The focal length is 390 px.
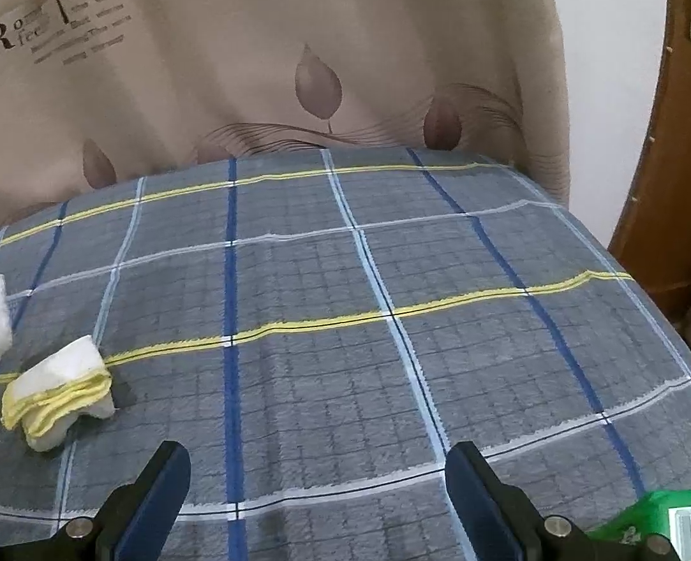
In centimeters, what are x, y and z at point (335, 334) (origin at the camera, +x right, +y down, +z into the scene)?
(-0.6, 3.3, 23.9)

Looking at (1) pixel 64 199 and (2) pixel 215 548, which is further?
(1) pixel 64 199

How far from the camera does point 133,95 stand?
13.51 inches

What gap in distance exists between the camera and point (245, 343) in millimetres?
233

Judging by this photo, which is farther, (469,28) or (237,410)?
(469,28)

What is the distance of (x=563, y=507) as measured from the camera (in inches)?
5.65

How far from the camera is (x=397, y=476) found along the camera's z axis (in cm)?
16.5

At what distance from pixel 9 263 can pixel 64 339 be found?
199mm

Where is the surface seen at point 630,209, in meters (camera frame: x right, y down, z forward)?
(0.564, -0.165, 0.623)

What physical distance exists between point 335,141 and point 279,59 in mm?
122

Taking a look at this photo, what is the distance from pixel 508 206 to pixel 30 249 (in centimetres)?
50.6

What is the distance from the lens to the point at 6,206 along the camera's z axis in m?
0.36

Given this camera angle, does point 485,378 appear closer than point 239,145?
Yes

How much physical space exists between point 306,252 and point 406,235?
83mm

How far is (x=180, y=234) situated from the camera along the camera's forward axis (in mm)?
332

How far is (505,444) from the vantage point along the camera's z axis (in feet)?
0.58

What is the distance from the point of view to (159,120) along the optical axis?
0.37 meters
